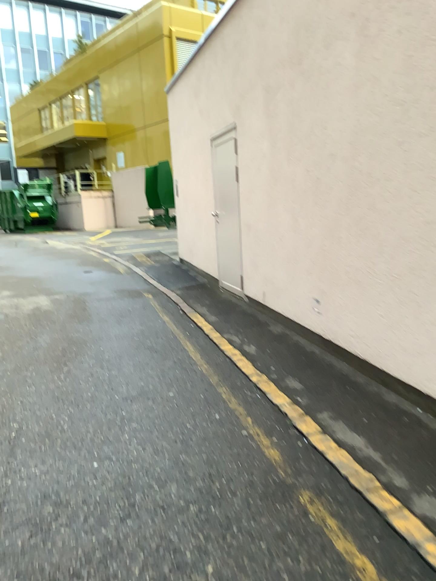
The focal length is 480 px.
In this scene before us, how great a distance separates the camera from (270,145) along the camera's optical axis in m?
4.70

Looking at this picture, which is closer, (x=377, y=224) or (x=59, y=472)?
(x=59, y=472)

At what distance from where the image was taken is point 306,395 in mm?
3307

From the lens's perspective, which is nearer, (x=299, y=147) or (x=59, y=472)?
(x=59, y=472)

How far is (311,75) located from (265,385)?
2427 mm

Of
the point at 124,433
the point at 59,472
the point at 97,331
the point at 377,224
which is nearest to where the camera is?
the point at 59,472

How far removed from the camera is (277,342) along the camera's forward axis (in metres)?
4.52

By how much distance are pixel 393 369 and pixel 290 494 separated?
1.26 meters

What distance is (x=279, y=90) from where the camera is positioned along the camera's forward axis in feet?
14.3

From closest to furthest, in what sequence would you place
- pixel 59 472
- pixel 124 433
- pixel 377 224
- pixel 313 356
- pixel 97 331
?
pixel 59 472 < pixel 124 433 < pixel 377 224 < pixel 313 356 < pixel 97 331

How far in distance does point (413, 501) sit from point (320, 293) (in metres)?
2.09

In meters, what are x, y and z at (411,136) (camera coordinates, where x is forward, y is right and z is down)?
(2.75, 1.10, -0.84)

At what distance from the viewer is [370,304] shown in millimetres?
3326

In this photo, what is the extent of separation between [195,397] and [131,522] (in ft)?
4.38

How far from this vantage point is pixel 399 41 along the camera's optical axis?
9.07 ft

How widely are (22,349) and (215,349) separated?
1768mm

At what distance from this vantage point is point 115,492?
2.32 metres

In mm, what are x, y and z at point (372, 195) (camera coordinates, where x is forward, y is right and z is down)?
(3174, 1022, -585)

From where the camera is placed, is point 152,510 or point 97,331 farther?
point 97,331

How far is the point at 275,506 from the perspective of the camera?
2.18m

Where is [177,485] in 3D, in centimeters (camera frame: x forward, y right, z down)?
(236, -19, 98)

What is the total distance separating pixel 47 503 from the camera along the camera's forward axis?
2232 millimetres

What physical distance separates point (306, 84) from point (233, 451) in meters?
2.87
